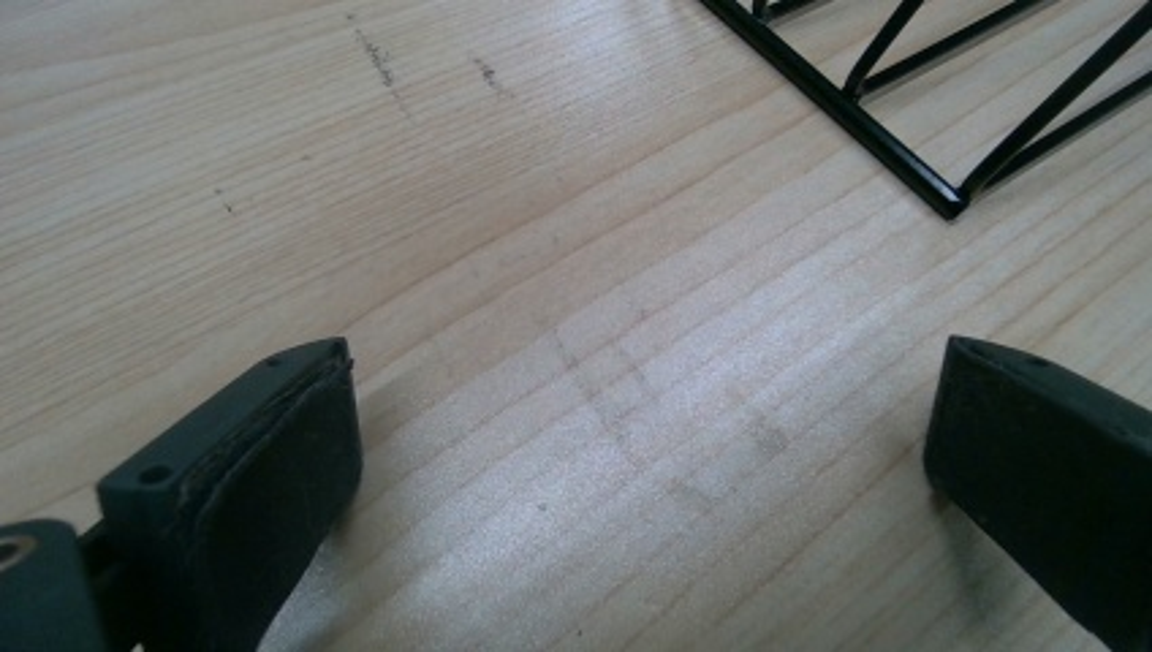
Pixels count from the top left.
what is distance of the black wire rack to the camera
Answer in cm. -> The camera sees the black wire rack at a depth of 12.6 cm.
